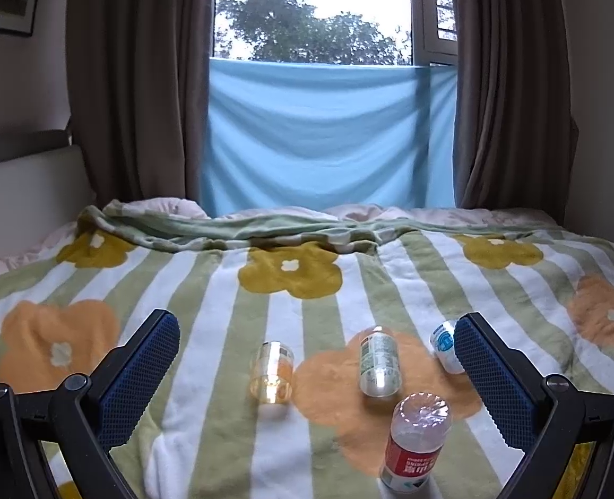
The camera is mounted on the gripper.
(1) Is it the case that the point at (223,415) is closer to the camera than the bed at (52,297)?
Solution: yes
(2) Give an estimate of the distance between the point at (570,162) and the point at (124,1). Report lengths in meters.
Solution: 1.677 meters
